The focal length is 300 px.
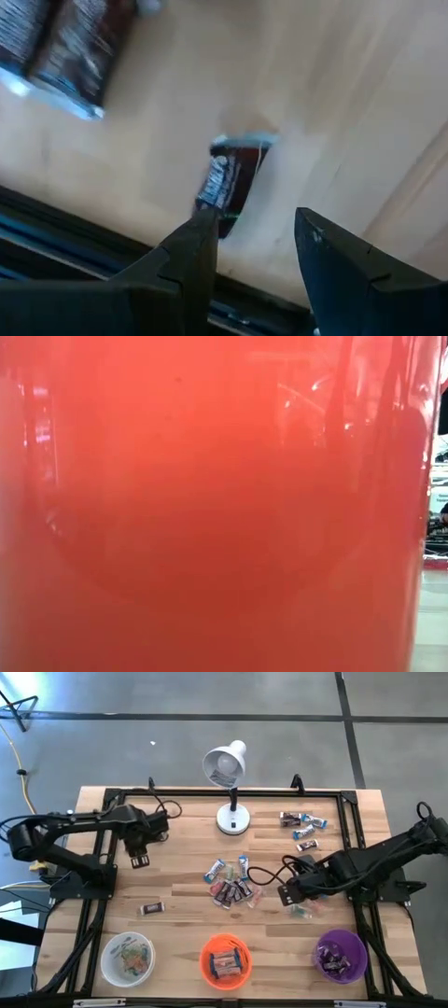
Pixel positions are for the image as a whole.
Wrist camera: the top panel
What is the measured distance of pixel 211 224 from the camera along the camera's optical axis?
8.9 cm

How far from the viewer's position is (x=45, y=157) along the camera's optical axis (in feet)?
0.62

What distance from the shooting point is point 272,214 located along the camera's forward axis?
17.0cm

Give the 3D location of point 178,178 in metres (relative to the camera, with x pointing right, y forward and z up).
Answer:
(-0.026, 0.173, -0.006)

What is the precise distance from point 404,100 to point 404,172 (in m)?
0.04

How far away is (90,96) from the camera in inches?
5.81

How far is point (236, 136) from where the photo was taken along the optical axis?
0.496 ft

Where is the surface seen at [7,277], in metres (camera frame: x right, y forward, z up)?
(-0.161, 0.225, -0.081)

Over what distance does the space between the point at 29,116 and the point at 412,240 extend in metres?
0.22

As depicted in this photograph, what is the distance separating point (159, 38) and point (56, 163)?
10.6cm

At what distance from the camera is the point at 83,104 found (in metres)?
0.15

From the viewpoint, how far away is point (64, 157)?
184 mm

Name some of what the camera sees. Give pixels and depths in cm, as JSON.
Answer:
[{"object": "dark candy", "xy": [229, 177], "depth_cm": 14.5}]

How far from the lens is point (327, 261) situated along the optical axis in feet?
0.25

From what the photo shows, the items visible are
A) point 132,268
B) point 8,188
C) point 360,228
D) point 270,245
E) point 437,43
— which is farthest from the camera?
point 8,188

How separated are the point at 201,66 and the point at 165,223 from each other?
3.99 inches

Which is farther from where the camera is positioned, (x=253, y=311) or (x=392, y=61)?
(x=253, y=311)

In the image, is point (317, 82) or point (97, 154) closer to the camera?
point (317, 82)
